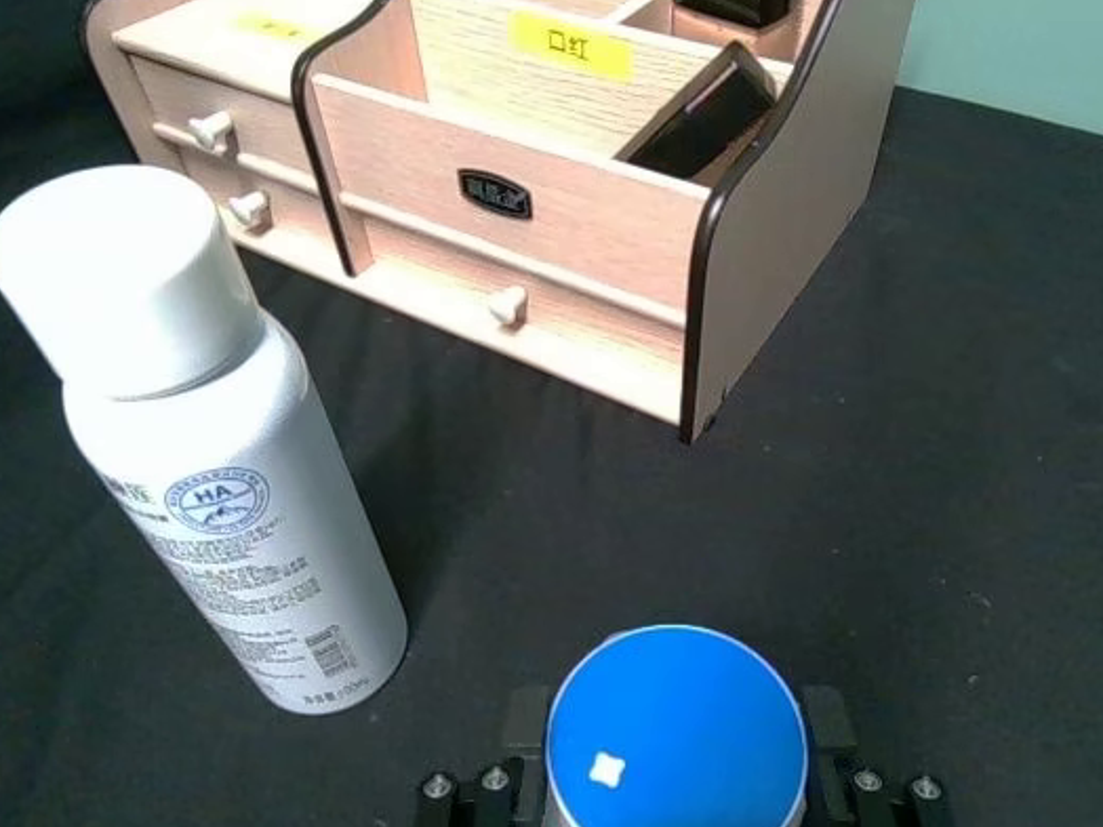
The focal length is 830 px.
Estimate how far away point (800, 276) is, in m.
0.346
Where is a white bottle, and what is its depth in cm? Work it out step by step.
Pixel: (194, 413)
Opposite edges: (110, 489), (312, 386)
Span in the image = sqrt((312 - 110)^2 + (489 - 386)^2) = 227 px
Real span ≈ 4.1 cm
Depth = focal length * real span / span in the image = 830 * 4.1 / 227 = 15.0 cm
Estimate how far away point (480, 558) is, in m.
0.266
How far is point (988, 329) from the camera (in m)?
0.340
